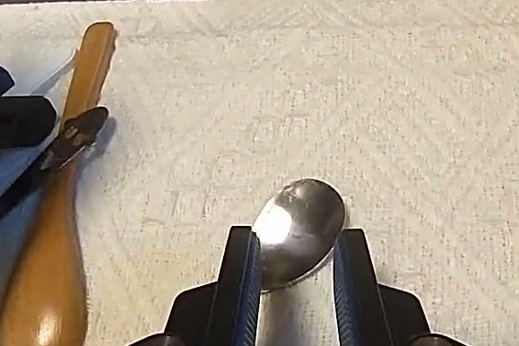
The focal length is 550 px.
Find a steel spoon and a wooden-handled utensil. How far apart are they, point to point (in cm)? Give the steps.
Steel spoon: pixel (297, 228), depth ≈ 15.1 cm
Wooden-handled utensil: pixel (43, 309), depth ≈ 14.1 cm
Offset across the image ≈ 7.8 cm
Depth offset = 15.1 − 14.1 = 1.0 cm
Total distance = √(offset across the image² + depth offset²) = √(7.8² + 1.0²) = 7.9 cm
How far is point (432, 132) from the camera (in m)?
0.173
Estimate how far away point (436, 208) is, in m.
0.156
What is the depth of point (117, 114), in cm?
19.5
